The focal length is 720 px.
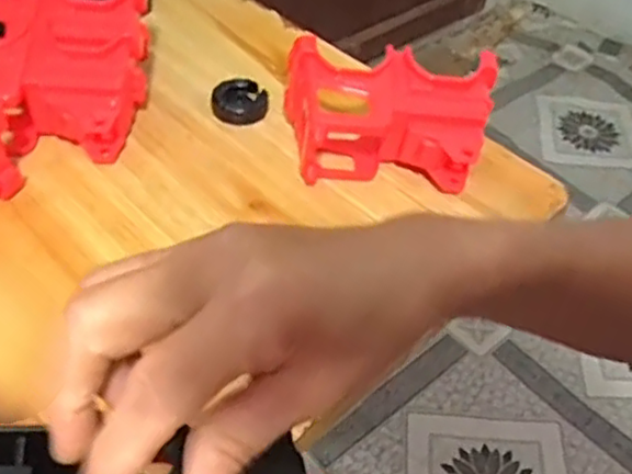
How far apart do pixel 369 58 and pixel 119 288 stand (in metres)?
1.420

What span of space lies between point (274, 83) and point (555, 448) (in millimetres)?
688

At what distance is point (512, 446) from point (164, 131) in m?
0.704

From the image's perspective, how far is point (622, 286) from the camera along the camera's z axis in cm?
29.6

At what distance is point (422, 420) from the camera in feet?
3.354

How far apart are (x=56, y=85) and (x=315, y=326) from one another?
0.375 metres

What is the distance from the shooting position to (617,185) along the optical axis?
1421 mm

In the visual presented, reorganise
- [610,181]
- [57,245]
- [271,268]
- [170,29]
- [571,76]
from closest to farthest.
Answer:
[271,268]
[57,245]
[170,29]
[610,181]
[571,76]

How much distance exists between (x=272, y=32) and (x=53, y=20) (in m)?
0.222

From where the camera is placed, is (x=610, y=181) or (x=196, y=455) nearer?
(x=196, y=455)

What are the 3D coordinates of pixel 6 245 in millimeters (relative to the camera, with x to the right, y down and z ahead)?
(-209, 6, 476)

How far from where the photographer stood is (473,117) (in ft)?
1.714

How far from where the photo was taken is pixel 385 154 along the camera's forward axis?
1.826 feet

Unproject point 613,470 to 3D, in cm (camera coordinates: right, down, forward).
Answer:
(40.6, 31.8, 100.3)

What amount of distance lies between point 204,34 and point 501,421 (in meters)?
0.687

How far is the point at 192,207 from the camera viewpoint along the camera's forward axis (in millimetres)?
517

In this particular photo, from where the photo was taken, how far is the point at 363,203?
53.3 cm

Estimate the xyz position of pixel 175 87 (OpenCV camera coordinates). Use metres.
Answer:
(-0.121, -0.128, 0.609)

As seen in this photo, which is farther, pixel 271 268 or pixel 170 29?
pixel 170 29

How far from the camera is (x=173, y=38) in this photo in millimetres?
654

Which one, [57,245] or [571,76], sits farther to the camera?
[571,76]

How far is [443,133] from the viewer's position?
0.512 meters

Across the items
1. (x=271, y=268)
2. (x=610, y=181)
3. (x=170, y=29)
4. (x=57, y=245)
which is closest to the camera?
(x=271, y=268)
